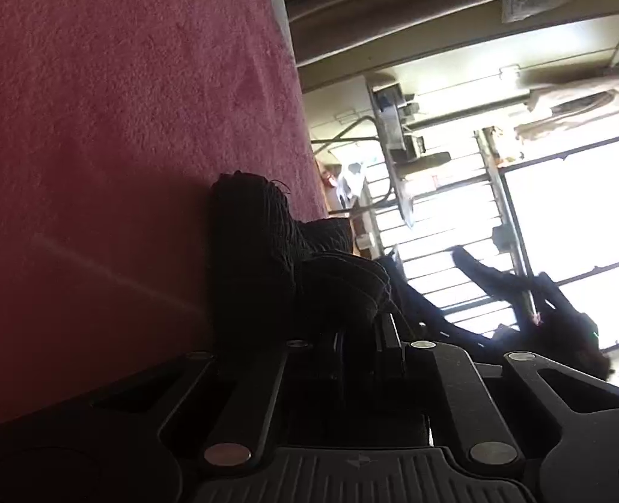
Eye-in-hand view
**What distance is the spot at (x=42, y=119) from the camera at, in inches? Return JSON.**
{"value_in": 4.3}

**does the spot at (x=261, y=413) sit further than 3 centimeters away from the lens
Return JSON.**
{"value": true}

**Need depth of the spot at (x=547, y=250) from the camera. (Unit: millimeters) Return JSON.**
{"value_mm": 2558}

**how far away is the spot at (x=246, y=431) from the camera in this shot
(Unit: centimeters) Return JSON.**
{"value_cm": 6.9}

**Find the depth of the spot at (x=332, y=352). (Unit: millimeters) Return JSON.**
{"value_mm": 108}

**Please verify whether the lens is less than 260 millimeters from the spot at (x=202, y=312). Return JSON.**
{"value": true}

